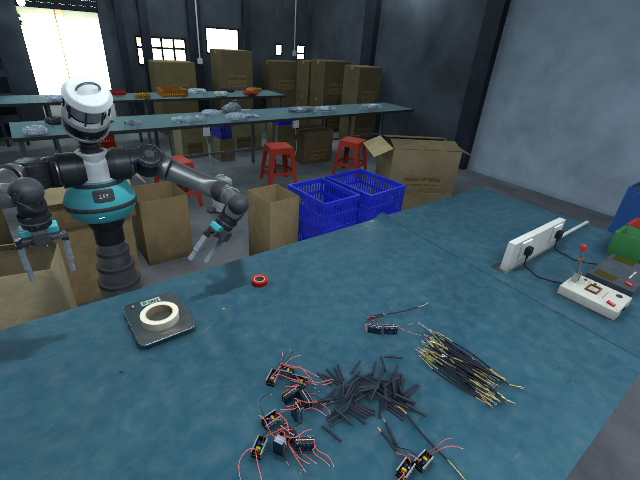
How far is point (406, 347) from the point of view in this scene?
117.1 cm

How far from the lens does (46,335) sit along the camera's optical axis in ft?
3.658

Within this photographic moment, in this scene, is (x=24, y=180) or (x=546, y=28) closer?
(x=24, y=180)

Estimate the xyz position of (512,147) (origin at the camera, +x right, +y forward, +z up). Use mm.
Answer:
(2587, 5041, 1243)

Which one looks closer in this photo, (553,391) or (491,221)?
(553,391)

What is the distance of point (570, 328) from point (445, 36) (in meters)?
5.315

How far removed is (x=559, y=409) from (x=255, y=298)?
3.164ft

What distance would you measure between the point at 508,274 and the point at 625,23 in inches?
157.97

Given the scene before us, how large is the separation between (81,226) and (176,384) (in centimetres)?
164.6

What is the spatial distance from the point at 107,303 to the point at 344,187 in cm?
197.3

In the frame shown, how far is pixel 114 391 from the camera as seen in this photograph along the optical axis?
0.962 metres

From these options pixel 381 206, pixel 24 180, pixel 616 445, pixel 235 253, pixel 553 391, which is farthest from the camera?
pixel 235 253

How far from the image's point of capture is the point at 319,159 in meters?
5.404

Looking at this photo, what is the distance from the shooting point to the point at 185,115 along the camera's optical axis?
4318 mm

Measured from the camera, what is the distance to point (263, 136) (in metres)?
6.582

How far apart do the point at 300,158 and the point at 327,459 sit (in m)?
4.748

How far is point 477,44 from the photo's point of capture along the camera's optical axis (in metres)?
4.960

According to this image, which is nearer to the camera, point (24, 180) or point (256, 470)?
point (256, 470)

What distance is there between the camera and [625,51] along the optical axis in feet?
12.790

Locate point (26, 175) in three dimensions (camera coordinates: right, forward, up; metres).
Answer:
(-0.915, 1.169, 0.201)

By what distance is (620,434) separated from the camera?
1817 millimetres

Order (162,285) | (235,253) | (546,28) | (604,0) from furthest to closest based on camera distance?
(546,28)
(604,0)
(235,253)
(162,285)

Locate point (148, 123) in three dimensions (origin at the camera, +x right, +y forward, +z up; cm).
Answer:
(-175.9, 384.7, 119.5)
